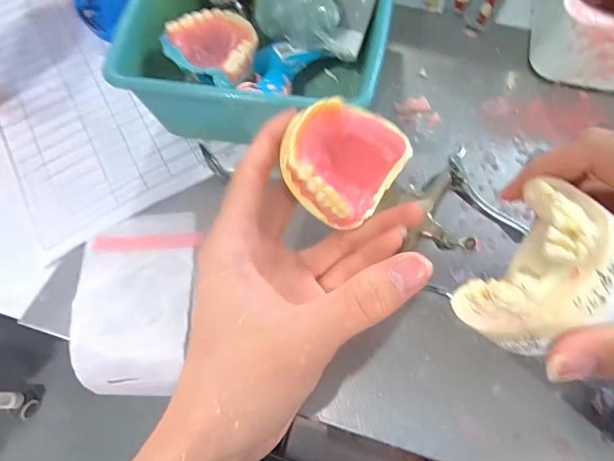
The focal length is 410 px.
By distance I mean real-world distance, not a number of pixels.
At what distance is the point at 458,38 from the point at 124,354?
339 mm

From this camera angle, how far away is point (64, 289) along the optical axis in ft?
0.90

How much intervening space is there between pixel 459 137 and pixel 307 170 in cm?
15.5

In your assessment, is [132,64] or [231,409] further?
[132,64]

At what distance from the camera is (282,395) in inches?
5.75

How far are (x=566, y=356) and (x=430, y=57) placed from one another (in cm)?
25.7

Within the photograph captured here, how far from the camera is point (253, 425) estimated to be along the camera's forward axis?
0.484 feet

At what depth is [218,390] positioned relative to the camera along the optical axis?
15.0cm

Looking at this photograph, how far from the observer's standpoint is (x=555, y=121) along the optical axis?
285 mm

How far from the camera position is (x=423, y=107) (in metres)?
0.30

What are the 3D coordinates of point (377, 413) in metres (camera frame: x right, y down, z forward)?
(0.041, 0.105, 0.232)

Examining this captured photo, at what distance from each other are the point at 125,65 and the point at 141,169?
0.239 ft

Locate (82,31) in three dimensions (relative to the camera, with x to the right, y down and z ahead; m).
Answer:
(-0.189, -0.168, 0.354)

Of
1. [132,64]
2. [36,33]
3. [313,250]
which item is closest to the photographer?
[313,250]

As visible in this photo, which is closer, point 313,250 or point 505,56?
point 313,250

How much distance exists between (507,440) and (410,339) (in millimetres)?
75

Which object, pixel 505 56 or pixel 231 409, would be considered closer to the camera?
pixel 231 409

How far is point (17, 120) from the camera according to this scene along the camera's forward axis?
0.33m

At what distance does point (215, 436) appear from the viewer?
0.489ft

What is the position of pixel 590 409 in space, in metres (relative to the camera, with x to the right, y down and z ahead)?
(0.161, 0.101, 0.220)

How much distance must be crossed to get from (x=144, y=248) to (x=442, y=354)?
0.665 ft

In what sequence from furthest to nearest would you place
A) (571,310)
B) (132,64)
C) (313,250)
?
1. (132,64)
2. (313,250)
3. (571,310)

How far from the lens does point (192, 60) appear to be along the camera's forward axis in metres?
0.27
